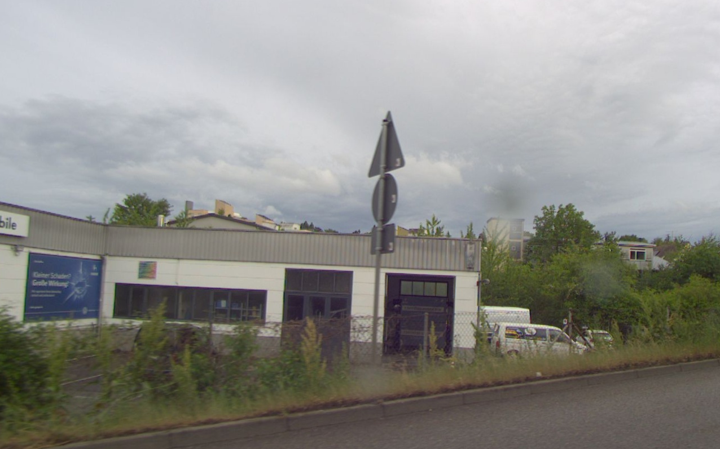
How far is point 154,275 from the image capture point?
85.1 feet

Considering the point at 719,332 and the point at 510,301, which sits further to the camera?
the point at 510,301

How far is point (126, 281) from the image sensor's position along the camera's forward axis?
2608 centimetres

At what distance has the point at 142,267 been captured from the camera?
85.4 ft

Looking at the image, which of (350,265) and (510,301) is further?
(510,301)

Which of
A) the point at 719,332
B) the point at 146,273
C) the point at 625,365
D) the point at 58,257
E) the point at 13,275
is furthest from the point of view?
the point at 146,273

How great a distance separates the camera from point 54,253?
76.4 ft

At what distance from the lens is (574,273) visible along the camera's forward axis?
39672 millimetres

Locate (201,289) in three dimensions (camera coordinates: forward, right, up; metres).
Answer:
(25.69, -7.21, -2.87)

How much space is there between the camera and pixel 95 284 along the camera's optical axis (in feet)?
85.6

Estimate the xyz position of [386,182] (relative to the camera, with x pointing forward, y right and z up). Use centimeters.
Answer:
(649, 31, 47)

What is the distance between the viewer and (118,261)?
26.2 metres

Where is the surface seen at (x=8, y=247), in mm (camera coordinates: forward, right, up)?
(20942, -12797, -829)

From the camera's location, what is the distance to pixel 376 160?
6702 mm

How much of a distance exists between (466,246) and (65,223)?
17.0 meters

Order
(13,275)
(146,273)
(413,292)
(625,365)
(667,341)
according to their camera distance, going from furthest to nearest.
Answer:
1. (413,292)
2. (146,273)
3. (13,275)
4. (667,341)
5. (625,365)

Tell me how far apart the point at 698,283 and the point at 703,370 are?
3623cm

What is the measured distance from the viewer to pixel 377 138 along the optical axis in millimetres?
6696

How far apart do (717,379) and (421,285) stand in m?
27.7

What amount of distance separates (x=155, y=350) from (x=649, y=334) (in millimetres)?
14961

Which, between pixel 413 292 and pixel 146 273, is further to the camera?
pixel 413 292

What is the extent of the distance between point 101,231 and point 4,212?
20.0 ft

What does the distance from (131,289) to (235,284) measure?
22.4 feet
